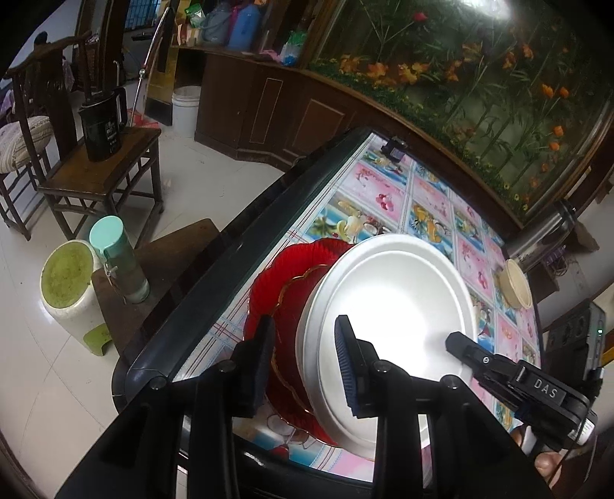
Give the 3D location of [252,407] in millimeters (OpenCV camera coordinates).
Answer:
(-17, 49, 67)

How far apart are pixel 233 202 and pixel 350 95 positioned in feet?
2.95

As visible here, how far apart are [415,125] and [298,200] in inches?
46.60

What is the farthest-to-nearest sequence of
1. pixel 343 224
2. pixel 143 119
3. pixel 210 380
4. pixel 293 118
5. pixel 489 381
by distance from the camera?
pixel 143 119, pixel 293 118, pixel 343 224, pixel 489 381, pixel 210 380

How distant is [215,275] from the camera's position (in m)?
0.23

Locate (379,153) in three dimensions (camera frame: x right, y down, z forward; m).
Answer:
(0.196, -0.278, 0.549)

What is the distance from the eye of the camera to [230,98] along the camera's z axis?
45.50 inches

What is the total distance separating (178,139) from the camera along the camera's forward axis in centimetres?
142.3

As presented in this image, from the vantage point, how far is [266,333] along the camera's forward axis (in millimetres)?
105

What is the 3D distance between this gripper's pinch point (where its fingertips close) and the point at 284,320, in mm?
72

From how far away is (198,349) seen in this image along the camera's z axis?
0.18 m

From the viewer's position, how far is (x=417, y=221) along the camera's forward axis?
42.4 cm

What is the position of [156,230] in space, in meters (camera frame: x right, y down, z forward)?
(-0.730, -0.148, 1.003)

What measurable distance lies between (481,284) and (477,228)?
0.24 meters

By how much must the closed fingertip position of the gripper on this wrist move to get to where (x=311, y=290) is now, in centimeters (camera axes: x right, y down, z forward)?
(0.7, -0.6, 9.2)

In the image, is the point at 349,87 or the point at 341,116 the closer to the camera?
the point at 349,87

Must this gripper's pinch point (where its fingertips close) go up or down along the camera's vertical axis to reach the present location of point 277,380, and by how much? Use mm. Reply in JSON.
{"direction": "down", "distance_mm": 55}

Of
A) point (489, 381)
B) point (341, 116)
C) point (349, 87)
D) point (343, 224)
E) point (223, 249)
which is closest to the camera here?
point (489, 381)

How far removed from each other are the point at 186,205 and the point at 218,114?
0.67m

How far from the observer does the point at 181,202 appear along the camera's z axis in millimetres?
1145

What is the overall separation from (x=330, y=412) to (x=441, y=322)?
0.12 metres

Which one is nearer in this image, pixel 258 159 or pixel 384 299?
pixel 384 299

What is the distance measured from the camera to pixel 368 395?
0.231 feet

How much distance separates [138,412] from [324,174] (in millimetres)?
409

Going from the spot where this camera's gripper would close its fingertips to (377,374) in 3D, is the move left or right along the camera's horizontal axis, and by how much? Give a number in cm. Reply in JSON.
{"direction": "right", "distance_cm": 2.6}

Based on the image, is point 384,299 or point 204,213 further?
point 204,213

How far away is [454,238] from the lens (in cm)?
45.2
